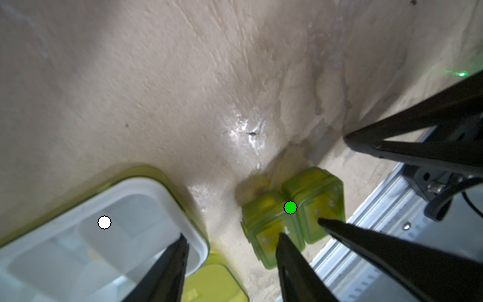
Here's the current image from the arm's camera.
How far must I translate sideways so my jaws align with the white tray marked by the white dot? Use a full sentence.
With respect to the gripper tips, the lateral displacement of the white tray marked by the white dot is 0.064m to the left.
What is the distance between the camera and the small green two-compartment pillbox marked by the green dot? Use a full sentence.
The distance between the camera and the small green two-compartment pillbox marked by the green dot comes out to 0.093m.
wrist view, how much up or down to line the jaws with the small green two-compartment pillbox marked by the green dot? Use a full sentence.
Looking through the wrist camera, the vertical separation between the gripper's forward line and the small green two-compartment pillbox marked by the green dot is 0.018m up.
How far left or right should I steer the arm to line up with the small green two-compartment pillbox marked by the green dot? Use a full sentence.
Measured left/right from the fingertips, the small green two-compartment pillbox marked by the green dot sits 0.031m to the right.
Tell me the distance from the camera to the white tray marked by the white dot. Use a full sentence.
The camera is separated from the white tray marked by the white dot by 0.083m.
